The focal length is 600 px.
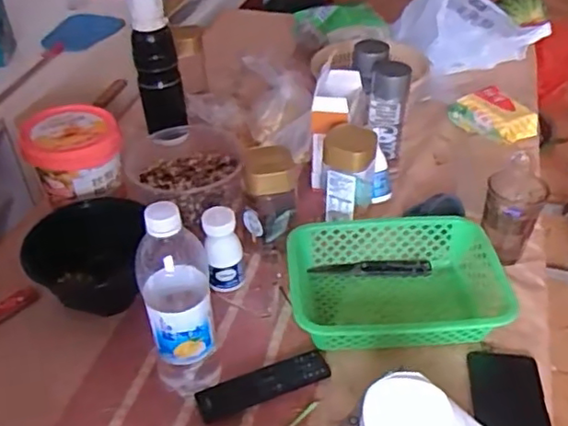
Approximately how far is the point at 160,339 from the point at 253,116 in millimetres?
511

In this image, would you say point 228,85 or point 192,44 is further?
point 228,85

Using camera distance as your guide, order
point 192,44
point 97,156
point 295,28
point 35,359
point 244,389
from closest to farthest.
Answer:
point 244,389 → point 35,359 → point 97,156 → point 192,44 → point 295,28

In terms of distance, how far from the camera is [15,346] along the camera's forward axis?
2.364 ft

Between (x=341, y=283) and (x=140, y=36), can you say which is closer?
(x=341, y=283)

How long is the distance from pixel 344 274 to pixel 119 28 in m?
0.696

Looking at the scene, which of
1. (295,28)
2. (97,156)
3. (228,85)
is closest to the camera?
(97,156)

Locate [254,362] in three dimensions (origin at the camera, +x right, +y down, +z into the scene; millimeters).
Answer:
(-34, 171, 683)

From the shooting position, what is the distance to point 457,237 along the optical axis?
2.552 ft

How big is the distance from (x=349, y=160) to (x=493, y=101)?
388 millimetres

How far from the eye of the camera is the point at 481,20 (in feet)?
4.209

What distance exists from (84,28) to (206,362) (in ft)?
2.515

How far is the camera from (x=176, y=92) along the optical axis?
0.965 metres

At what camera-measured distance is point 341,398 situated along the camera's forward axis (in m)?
0.640

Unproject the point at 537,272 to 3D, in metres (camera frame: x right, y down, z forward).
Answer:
(0.334, 0.079, 0.792)

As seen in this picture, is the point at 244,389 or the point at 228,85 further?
the point at 228,85

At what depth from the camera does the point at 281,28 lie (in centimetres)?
134.7

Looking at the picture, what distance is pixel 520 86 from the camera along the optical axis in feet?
3.970

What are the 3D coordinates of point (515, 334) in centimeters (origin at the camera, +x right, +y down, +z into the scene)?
(27.5, 14.5, 71.3)

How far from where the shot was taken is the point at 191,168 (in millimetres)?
889

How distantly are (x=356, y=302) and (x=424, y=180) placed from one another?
262mm

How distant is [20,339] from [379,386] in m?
0.454

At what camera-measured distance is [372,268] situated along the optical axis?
30.86 inches
